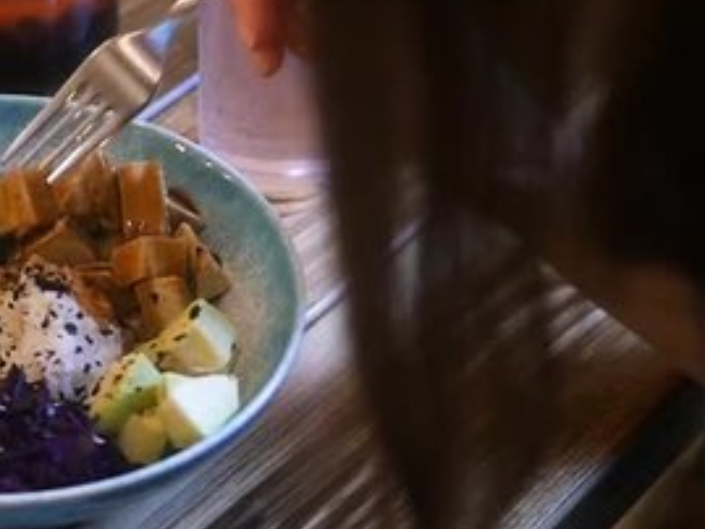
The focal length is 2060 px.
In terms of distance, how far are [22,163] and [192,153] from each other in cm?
8

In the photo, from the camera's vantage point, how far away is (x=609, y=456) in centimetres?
90

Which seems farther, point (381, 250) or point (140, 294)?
point (140, 294)

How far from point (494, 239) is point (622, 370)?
8.5 inches

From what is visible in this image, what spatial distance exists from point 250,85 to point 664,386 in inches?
10.0

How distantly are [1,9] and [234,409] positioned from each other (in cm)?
29

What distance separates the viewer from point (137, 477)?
0.80 m

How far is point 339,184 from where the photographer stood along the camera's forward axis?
0.72 m

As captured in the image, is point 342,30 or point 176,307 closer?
point 342,30

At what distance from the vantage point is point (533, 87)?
0.71 meters

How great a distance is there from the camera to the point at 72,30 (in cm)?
106

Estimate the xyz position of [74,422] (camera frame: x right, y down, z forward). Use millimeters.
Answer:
(-114, 65, 841)

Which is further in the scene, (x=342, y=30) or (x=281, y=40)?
(x=281, y=40)

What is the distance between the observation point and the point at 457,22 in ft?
2.27

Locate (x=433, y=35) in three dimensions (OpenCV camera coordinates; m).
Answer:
(0.03, -0.08, 0.69)

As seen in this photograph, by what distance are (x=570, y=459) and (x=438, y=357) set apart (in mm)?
161

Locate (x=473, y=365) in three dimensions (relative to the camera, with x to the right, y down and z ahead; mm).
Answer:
(45, 38, 777)

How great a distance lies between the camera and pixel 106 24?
1086 millimetres

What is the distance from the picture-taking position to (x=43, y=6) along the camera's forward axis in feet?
3.43

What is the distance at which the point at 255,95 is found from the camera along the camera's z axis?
3.37 feet

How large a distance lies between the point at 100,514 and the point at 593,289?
0.25m
